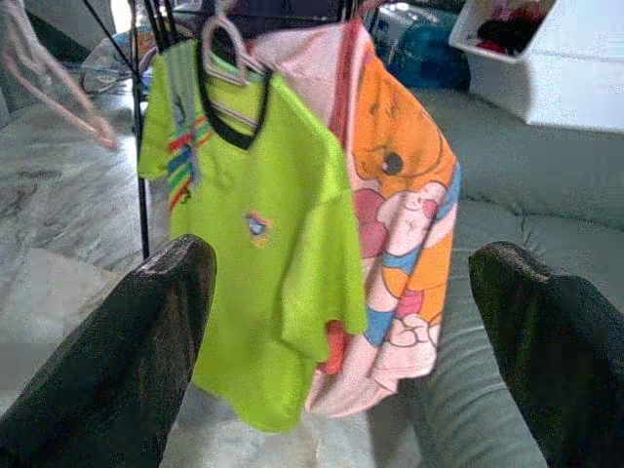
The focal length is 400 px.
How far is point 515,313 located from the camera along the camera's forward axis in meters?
0.083

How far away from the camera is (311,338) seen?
45.2cm

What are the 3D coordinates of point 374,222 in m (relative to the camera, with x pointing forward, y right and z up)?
(0.492, 0.078, 0.008)

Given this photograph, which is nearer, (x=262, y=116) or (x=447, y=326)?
(x=262, y=116)

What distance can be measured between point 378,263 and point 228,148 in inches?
9.21

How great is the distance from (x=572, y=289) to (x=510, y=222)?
713 millimetres

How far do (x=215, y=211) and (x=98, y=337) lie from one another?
1.608ft

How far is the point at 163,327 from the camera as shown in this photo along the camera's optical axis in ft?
0.228

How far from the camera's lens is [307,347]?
460 mm

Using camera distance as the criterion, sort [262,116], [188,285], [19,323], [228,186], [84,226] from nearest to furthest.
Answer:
[188,285] → [262,116] → [228,186] → [19,323] → [84,226]

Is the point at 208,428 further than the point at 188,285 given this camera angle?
Yes

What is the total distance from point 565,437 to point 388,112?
0.408m

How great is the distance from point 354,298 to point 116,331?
398 millimetres

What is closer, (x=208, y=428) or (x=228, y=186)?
(x=228, y=186)

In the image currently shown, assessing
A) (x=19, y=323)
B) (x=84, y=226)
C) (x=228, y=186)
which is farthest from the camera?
(x=84, y=226)

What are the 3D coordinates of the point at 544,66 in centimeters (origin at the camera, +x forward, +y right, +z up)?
(72.3, 42.5, 29.7)

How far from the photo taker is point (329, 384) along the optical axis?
24.75 inches

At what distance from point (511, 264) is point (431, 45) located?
104.1 cm

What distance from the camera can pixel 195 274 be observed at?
3.32 inches

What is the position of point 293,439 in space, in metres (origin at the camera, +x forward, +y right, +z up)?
(0.799, -0.037, -0.425)

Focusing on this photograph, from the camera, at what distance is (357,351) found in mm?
570

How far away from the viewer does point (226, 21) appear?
0.413m

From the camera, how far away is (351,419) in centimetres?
84.1
